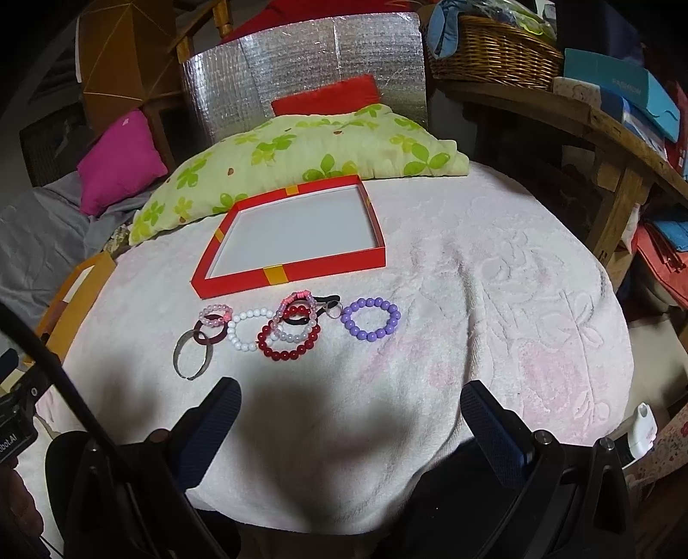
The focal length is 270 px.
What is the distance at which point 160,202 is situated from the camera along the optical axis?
544 mm

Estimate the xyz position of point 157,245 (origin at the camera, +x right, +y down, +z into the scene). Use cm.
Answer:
(-47.0, -13.9, 51.4)

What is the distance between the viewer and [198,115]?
2.657 feet

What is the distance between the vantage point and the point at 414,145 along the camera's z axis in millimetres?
496

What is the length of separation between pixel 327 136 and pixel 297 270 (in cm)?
37.3

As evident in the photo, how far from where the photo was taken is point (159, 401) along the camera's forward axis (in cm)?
23.9

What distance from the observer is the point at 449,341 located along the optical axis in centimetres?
24.5

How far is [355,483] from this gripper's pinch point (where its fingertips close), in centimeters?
12.1

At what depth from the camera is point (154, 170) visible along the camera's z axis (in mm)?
657

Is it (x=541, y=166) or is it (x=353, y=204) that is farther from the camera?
(x=541, y=166)

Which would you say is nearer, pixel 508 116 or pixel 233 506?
pixel 233 506

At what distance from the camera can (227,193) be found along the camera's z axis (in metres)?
0.52

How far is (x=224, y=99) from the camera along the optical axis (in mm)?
788

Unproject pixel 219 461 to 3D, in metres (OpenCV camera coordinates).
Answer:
(-0.121, 0.148, 0.193)

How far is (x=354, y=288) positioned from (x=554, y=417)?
0.870 feet

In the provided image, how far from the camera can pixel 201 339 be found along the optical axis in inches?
11.37

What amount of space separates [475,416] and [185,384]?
0.960ft

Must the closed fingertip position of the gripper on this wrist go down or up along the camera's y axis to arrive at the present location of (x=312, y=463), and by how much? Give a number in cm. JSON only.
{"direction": "down", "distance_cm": 9.8}

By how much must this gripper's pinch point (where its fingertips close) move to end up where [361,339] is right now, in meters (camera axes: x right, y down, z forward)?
(0.012, 0.000, 0.130)

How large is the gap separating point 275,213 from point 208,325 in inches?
10.54

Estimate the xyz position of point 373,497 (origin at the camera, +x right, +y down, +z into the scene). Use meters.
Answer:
(0.020, 0.158, 0.171)

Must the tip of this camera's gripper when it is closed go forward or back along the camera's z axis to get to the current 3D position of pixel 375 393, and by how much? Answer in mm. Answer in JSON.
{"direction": "forward", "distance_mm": 95}

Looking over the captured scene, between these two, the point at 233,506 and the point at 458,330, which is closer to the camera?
the point at 233,506

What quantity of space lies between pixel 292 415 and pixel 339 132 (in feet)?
1.82

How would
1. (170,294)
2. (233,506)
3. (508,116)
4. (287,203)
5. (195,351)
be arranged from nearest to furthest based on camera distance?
(233,506) < (195,351) < (170,294) < (287,203) < (508,116)

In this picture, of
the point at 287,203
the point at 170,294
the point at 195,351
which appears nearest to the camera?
the point at 195,351

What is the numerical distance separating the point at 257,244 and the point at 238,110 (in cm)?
91.0
